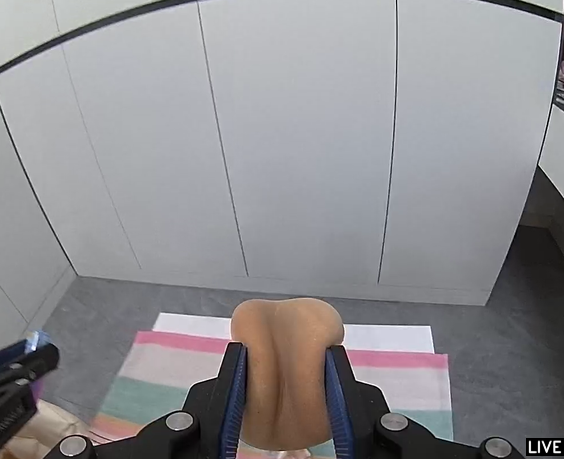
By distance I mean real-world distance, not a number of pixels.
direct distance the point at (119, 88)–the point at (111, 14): 234 millimeters
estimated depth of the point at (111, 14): 754 millimeters
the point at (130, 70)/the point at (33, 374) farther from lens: the point at (130, 70)
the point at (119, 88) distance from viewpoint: 893 millimeters
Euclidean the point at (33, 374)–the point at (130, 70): 919 millimeters
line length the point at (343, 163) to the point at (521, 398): 934 millimeters
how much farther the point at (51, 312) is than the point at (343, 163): 370 millimeters
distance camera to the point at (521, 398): 840 millimeters
